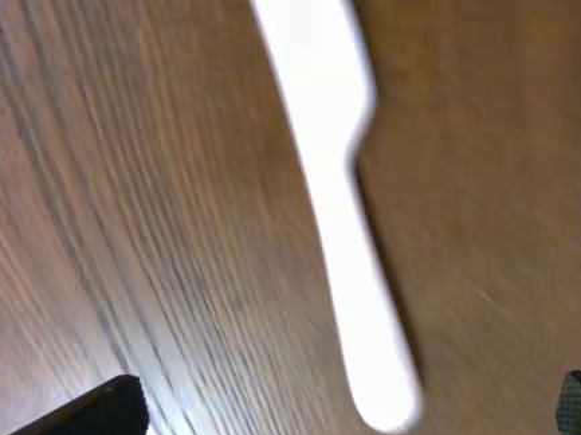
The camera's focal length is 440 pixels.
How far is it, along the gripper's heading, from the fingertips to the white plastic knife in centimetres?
5.2
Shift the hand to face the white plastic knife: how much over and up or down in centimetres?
left 1.1, up 7.2
